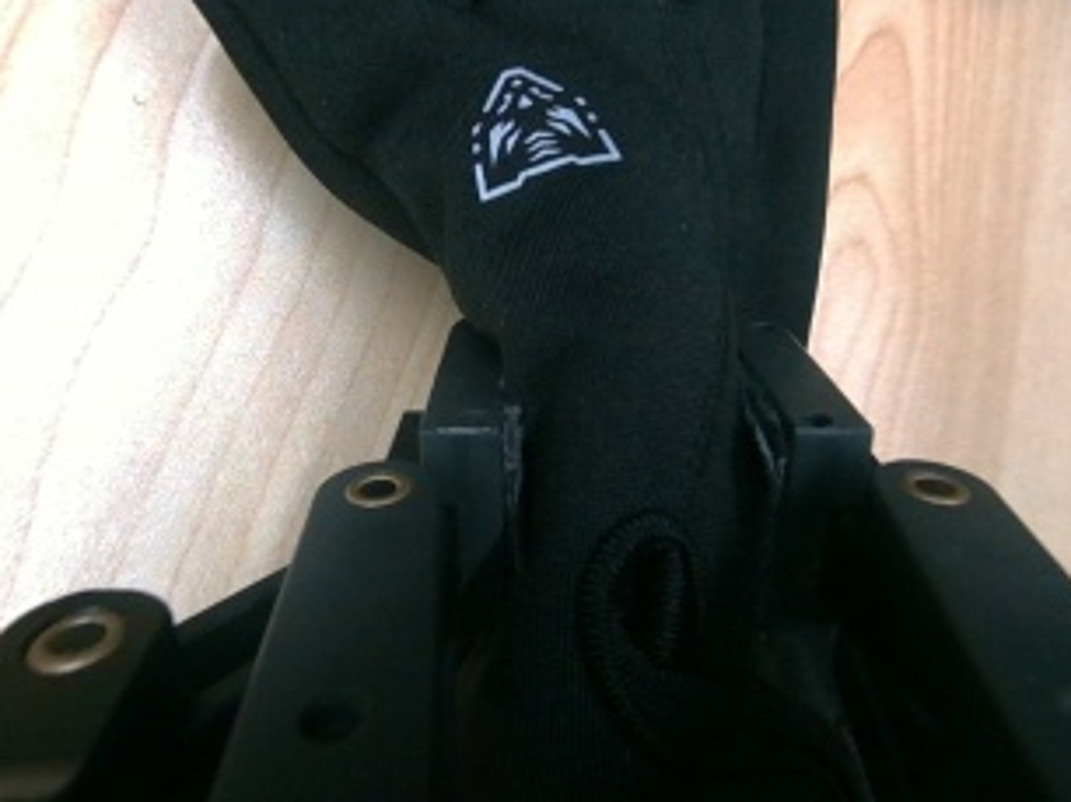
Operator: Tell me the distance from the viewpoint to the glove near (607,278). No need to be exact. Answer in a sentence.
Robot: From the lens, the glove near (607,278) is about 4 inches away.
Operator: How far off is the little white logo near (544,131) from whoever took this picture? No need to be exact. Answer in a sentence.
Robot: The distance between the lens and the little white logo near (544,131) is 4 inches.
